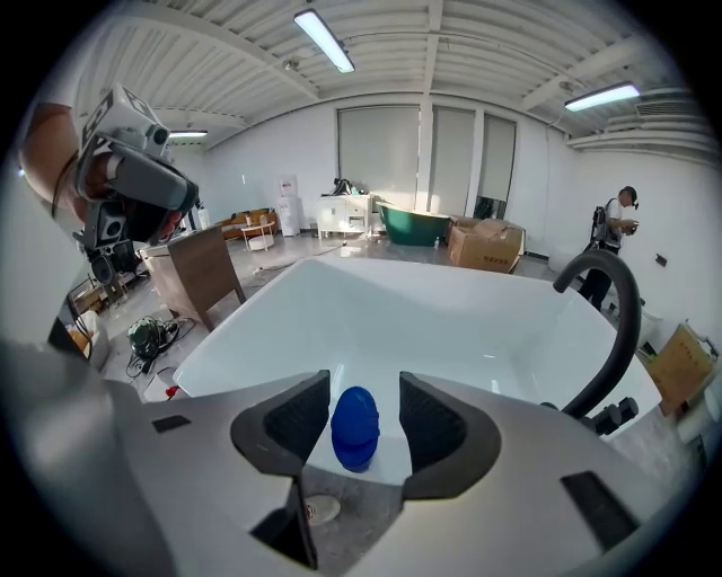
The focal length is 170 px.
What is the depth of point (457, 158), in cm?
243.2
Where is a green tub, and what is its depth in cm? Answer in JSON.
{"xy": [407, 227], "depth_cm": 268.4}
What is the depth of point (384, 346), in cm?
88.3
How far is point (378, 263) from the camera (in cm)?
76.1
